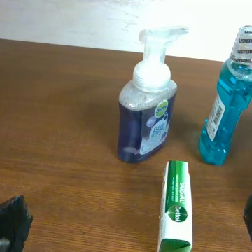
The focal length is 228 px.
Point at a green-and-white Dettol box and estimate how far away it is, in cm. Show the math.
Pixel: (176, 205)
Opposite edges: (160, 206), (192, 206)
Size in pixels = 192 - 160 = 32 px
Real size: about 2.8 cm
Distance = focal length * real size / size in pixels = 228 * 2.8 / 32 = 19.9 cm
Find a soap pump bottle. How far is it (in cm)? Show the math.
Pixel: (148, 113)
Opposite edges: (134, 162), (161, 27)
Size in pixels = sqrt((161 - 134)^2 + (162 - 27)^2) = 138 px
Real size: about 16.9 cm
Distance = focal length * real size / size in pixels = 228 * 16.9 / 138 = 27.9 cm
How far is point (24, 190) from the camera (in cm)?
26.8
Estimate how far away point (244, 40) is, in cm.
22.5
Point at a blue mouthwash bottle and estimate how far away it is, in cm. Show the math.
Pixel: (232, 98)
Opposite edges: (217, 90), (250, 100)
Size in pixels = sqrt((250 - 217)^2 + (100 - 90)^2) = 34 px
Real size: about 3.8 cm
Distance = focal length * real size / size in pixels = 228 * 3.8 / 34 = 25.5 cm
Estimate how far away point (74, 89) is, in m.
0.444
